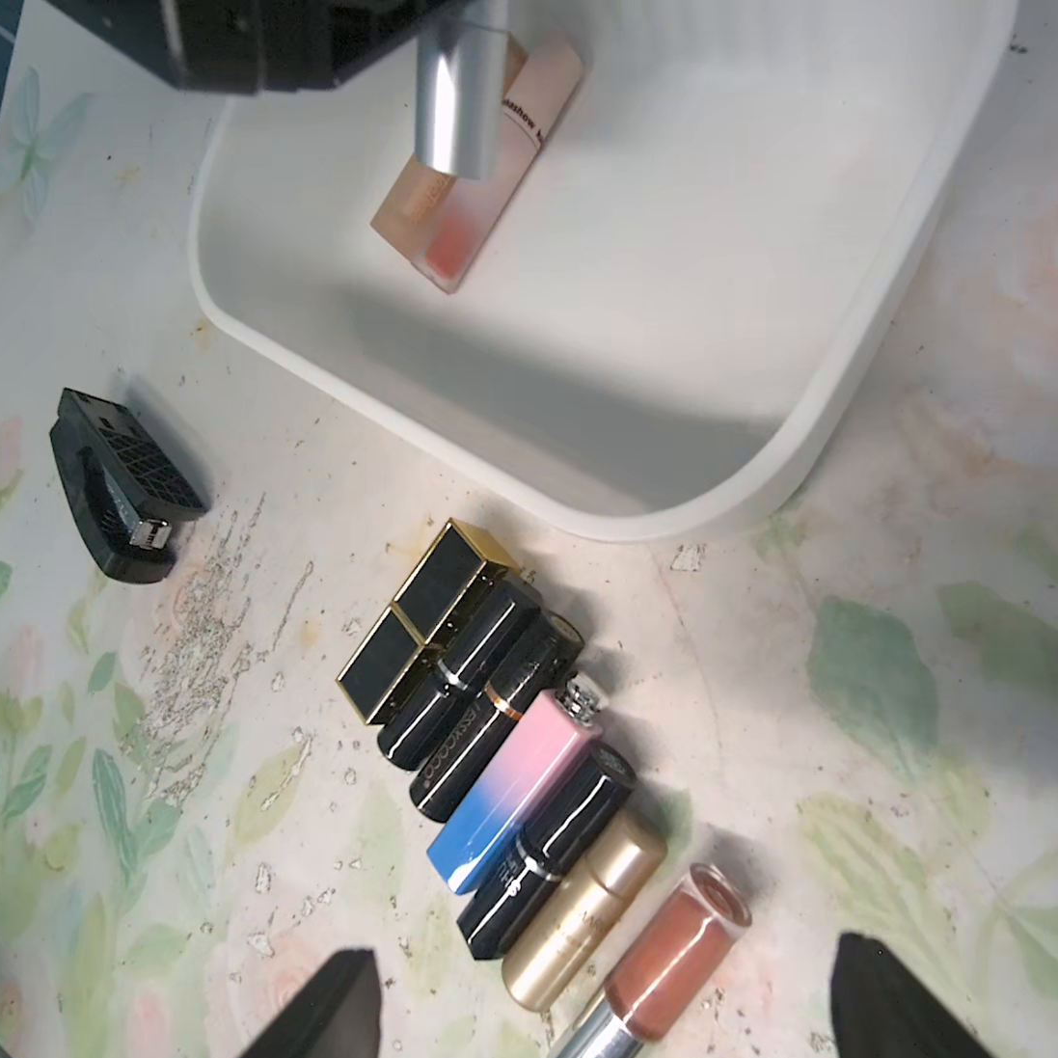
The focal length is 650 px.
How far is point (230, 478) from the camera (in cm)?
31.5
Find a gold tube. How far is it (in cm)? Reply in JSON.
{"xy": [590, 902], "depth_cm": 19.9}
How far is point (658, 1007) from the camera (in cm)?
18.5
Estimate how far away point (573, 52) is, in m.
0.24
